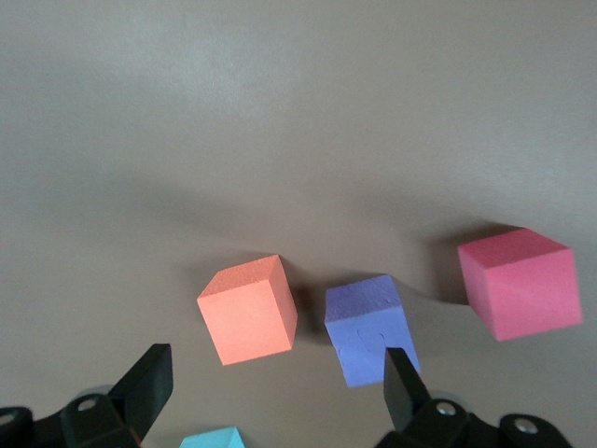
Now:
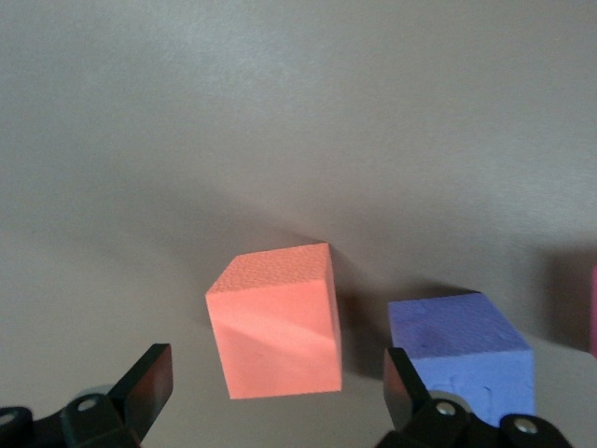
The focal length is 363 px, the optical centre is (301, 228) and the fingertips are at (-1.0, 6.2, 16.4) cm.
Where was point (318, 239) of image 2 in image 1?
[271, 252]
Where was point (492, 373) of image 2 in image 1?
[382, 324]
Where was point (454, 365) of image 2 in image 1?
[357, 322]
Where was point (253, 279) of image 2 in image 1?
[226, 285]
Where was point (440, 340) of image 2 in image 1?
[351, 308]
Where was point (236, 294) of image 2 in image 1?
[216, 296]
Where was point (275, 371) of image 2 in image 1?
[248, 343]
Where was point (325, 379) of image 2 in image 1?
[279, 344]
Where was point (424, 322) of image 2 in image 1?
[345, 299]
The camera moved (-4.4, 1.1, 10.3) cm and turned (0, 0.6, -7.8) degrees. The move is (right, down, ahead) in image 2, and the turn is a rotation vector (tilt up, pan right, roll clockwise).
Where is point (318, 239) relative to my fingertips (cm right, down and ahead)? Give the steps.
In image 1: (271, 252)
Lens distortion: small
With the camera's turn undone = (271, 252) rotated by (0, -0.6, 7.8) degrees = (264, 247)
Disparity in x = 264 - 318 = -54 px
Pixels from centre = 264 - 301 = -37 px
Depth = (focal length * move right - pixels from centre * move ahead) / disparity = (363 * (-4.4) - (-37) * 10.3) / (-54) = (-1597.2 - (-381.1)) / (-54) = -1216.1 / (-54) = 22.5 cm
Right of the camera = (x - centre x) * depth / focal length = (318 - 301) * 22.5 / 363 = 1.1 cm
Down from the camera = (y - centre y) * depth / focal length = (239 - 228) * 22.5 / 363 = 0.7 cm
From the fingertips = (right, down, depth) - fingertips = (1.1, 0.7, 22.5) - (-1.0, 6.2, 16.4) = (2.1, -5.5, 6.1) cm
Is that point where the fingertips would close? no
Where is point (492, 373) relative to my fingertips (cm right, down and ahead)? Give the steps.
In image 1: (382, 324)
Lens distortion: small
With the camera's turn undone = (382, 324) rotated by (0, -0.6, 7.8) degrees = (364, 334)
Disparity in x = 364 - 492 = -128 px
Pixels from centre = 364 - 301 = 63 px
Depth = (focal length * move right - pixels from centre * move ahead) / disparity = (363 * (-4.4) - 63 * 10.3) / (-128) = (-1597.2 - 648.9) / (-128) = -2246.1 / (-128) = 17.5 cm
Right of the camera ≈ 9.3 cm
Down from the camera ≈ 7.2 cm
From the fingertips = (right, down, depth) - fingertips = (9.3, 7.2, 17.5) - (-1.0, 6.2, 16.4) = (10.3, 1.0, 1.1) cm
Is that point where the fingertips would close? no
